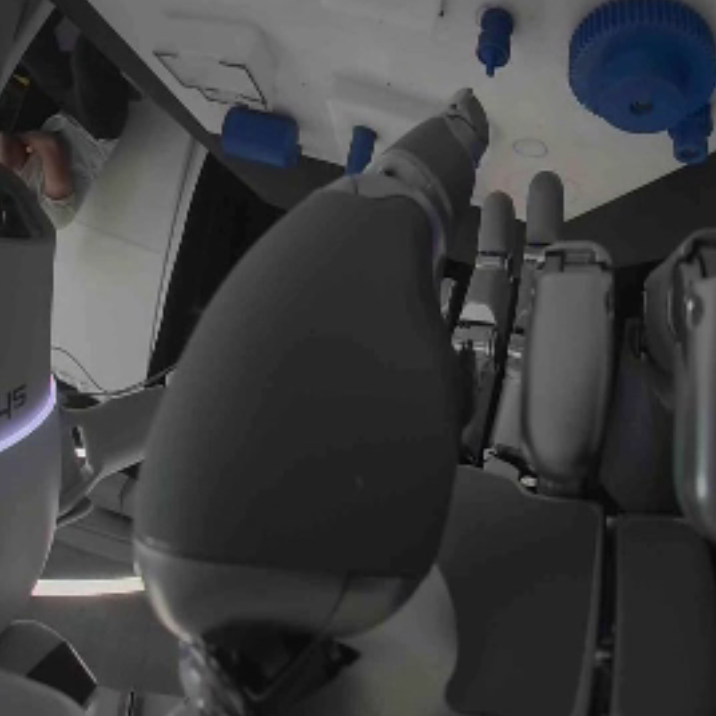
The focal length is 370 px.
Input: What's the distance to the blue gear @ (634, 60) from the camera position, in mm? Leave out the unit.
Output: 78
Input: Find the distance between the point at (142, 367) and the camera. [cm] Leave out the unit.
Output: 145.6
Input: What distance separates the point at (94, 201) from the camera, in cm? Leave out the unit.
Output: 138.2
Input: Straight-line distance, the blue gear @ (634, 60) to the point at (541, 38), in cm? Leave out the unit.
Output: 4.0
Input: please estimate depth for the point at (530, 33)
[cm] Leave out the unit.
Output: 10.4
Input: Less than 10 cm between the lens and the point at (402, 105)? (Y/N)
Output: N.
